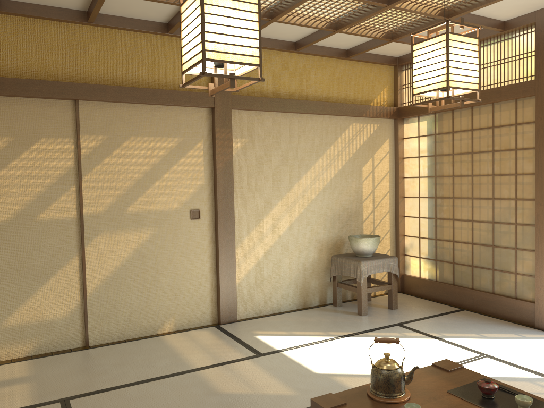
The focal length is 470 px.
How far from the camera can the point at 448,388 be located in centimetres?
249

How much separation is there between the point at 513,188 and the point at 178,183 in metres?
3.37

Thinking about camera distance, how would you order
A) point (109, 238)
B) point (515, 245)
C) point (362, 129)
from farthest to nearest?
point (362, 129), point (515, 245), point (109, 238)

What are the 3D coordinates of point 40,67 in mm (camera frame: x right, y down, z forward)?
(-1986, -1174, 4044)

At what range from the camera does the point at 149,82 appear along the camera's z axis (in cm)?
450

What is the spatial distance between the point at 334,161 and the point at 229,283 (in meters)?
1.91

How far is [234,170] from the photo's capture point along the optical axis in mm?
4959

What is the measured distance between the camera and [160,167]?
4582mm

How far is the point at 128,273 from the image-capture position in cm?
446

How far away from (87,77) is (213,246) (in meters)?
2.00

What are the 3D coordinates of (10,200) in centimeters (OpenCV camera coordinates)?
(-221, -3, 399)

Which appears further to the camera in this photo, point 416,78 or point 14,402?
point 14,402

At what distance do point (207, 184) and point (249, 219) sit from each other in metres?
0.60

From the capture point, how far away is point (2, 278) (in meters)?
3.98

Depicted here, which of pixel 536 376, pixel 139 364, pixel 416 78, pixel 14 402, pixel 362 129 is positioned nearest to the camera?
pixel 416 78

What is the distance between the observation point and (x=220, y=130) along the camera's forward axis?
4792 millimetres

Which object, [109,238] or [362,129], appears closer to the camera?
[109,238]

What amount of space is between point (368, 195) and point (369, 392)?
3.66 m

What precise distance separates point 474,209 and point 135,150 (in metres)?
3.63

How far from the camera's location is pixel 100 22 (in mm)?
4207

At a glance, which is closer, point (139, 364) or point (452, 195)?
point (139, 364)

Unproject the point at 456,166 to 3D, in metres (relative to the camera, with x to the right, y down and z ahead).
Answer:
(2.09, -0.43, 5.35)

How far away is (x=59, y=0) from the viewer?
12.8ft
